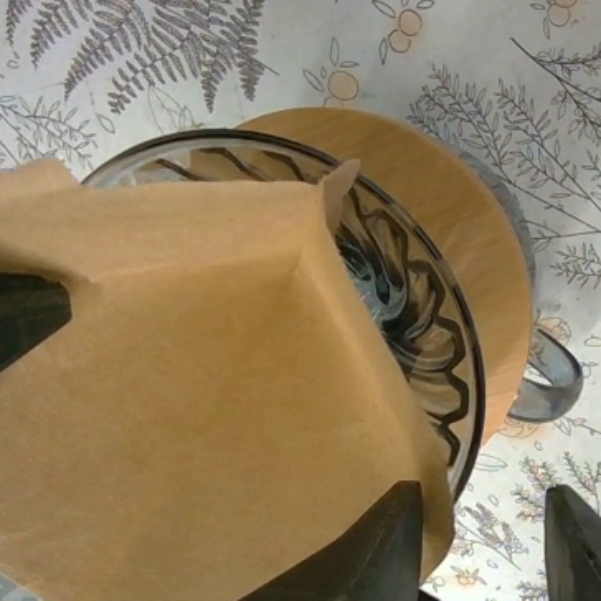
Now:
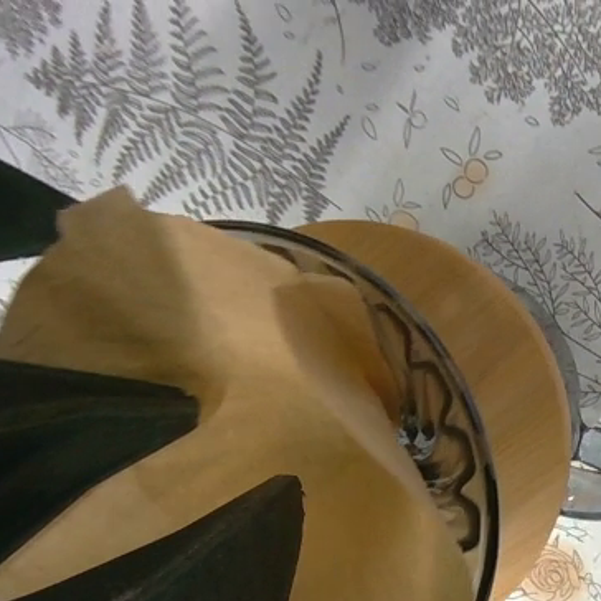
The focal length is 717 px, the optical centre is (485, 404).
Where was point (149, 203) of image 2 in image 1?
[76, 83]
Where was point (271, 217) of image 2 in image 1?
[208, 88]
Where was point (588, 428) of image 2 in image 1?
[541, 272]
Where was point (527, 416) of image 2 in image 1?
[487, 264]
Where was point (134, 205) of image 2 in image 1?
moved
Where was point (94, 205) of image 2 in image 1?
moved
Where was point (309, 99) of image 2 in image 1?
out of view
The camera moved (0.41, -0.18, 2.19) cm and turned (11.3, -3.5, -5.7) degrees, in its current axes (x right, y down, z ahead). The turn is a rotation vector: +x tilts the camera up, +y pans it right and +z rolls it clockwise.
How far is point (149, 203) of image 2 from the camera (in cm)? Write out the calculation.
Match in image 1: (76, 83)
Lens distortion: too large to triangulate
Depth ~ 31.7 cm
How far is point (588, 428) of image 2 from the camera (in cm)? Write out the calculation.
Match in image 1: (541, 272)
Lens distortion: small
Without the rotation = (541, 272) rotated by (-11.3, 3.5, 5.7) degrees = (590, 423)
Disparity in y = 423 - 428 = -5 px, too small to triangulate
Depth ~ 27.5 cm
